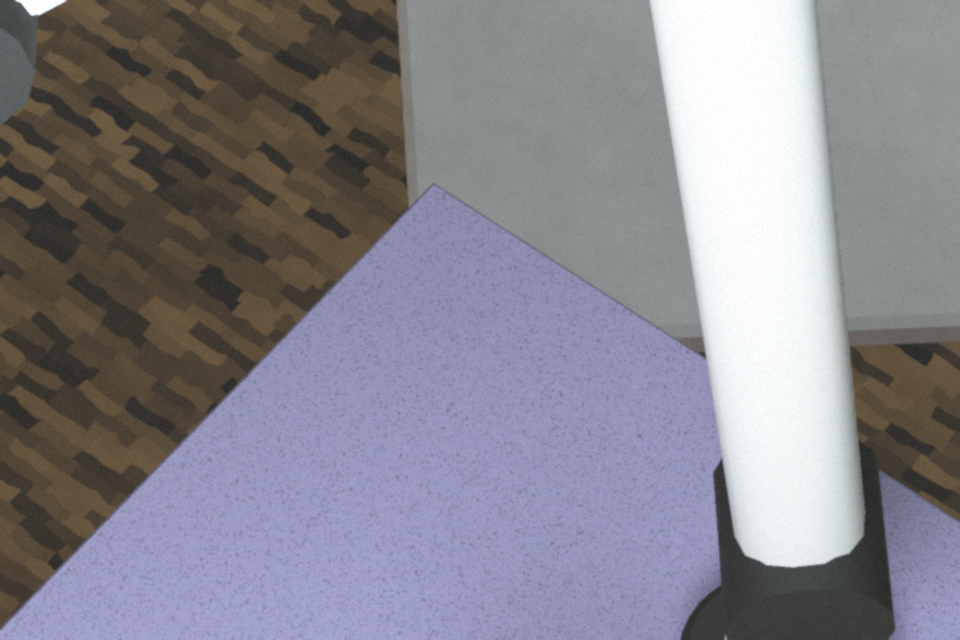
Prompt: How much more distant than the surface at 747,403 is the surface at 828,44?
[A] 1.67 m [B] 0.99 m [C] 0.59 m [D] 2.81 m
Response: [B] 0.99 m

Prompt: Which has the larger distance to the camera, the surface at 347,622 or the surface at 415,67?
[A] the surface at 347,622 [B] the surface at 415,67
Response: [B] the surface at 415,67

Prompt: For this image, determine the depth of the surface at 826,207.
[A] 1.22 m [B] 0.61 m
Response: [A] 1.22 m

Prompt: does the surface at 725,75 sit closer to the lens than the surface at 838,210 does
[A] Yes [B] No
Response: [A] Yes

